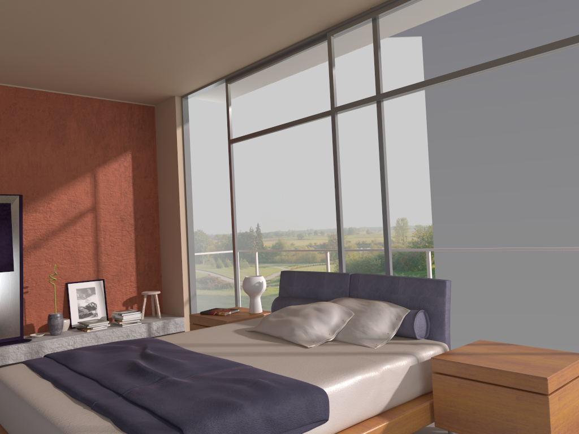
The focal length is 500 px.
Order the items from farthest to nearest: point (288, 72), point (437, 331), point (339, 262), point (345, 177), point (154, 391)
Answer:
point (345, 177), point (288, 72), point (339, 262), point (437, 331), point (154, 391)

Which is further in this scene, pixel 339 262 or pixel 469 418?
pixel 339 262

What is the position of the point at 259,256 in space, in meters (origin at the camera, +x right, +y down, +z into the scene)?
(-1.39, 1.86, 23.42)

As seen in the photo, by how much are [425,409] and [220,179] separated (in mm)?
21232

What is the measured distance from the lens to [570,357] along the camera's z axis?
8.75ft

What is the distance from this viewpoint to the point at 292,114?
23.7 m

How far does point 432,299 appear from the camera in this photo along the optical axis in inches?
132

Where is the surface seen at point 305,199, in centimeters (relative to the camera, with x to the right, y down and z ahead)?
(76, -84, 2357)

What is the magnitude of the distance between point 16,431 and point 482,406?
231cm

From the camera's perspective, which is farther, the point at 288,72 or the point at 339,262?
the point at 288,72

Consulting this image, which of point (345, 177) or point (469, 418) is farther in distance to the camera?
point (345, 177)

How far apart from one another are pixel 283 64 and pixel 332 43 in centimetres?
104

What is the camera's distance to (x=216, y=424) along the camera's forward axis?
6.44 ft

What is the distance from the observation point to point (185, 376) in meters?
2.54

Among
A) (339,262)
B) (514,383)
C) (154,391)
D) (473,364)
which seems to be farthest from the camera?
(339,262)

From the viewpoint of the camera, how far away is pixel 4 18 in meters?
4.09

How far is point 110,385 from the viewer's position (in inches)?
96.9

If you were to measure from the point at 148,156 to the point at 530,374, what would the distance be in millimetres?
5668

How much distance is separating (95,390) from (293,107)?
871 inches

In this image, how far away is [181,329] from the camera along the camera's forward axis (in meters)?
6.43

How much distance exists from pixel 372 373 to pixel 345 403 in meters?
0.25

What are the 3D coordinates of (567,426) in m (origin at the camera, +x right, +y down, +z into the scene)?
(1.37, 1.03, 2.47)

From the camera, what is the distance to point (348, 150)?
77.8ft
